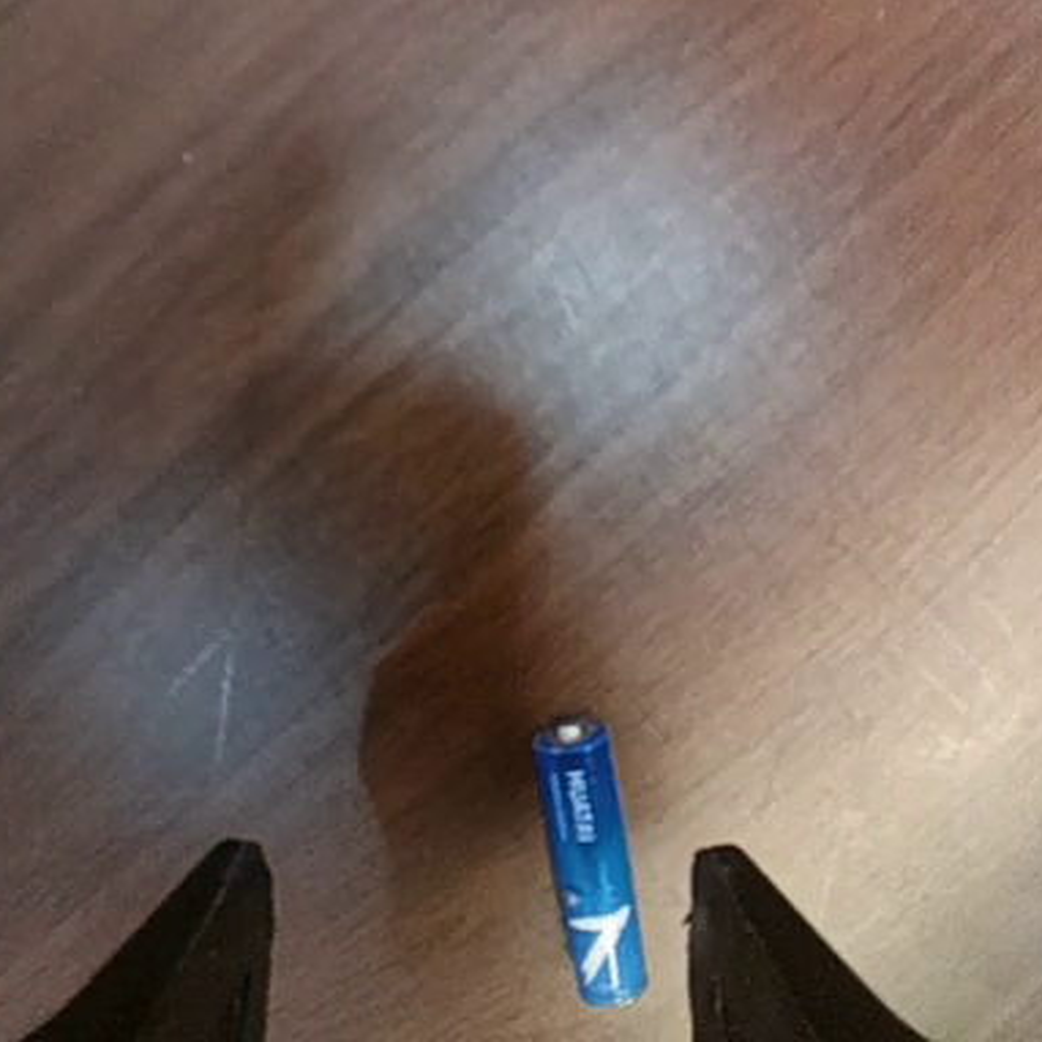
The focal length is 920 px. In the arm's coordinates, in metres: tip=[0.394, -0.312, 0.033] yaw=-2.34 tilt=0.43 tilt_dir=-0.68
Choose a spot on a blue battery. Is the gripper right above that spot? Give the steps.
Blue battery: at (574, 754)
Spot straight below the gripper: (485, 801)
Gap right in the picture ≈ 0.011 m
Gap up in the picture ≈ 0.010 m
Picture right, in the arm's axes = (cos(yaw), sin(yaw)) = (cos(-2.34), sin(-2.34)) = (-0.696, -0.718)
Picture up, in the arm's axes = (-sin(yaw), cos(yaw)) = (0.718, -0.696)
Move = gap right × picture right + gap up × picture up = 0.011 × (-0.696, -0.718) + 0.010 × (0.718, -0.696) = (0.000, -0.015) m
New position = tip + move = (0.394, -0.312) + (0.000, -0.015) = (0.394, -0.327) m
Length of the move = √(0.000² + (-0.015)²) = 0.015 m
Lined up (within 0.02 m)? 0.015 < 0.02, so yes
